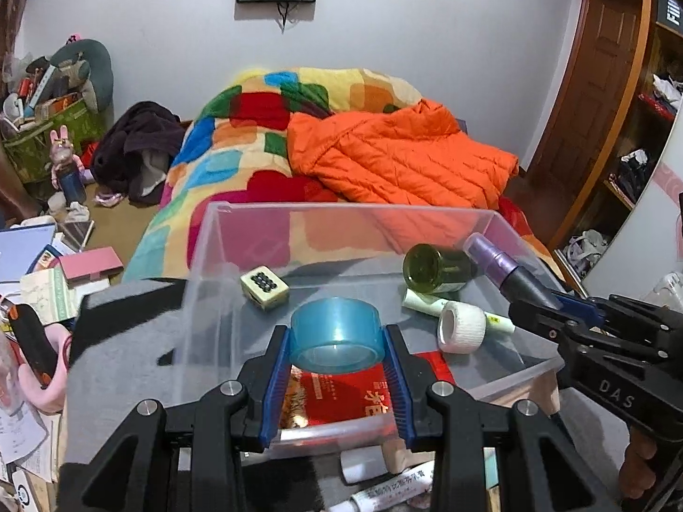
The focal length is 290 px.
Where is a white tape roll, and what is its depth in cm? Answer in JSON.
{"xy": [462, 326], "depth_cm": 18.6}
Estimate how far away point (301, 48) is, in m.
1.238
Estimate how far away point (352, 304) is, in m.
0.110
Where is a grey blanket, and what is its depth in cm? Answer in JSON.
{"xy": [126, 348], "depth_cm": 16.7}
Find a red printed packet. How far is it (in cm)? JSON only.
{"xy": [338, 400], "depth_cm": 14.9}
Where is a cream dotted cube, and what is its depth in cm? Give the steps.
Location: (264, 286)
Edges: (252, 300), (277, 275)
Size in the image = √((277 − 252)² + (300 − 275)²) = 35 px
Physical size ≈ 2.7 cm
Depth = focal length × physical size / size in the image = 290 × 2.7 / 35 = 22.4 cm
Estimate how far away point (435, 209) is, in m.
0.231
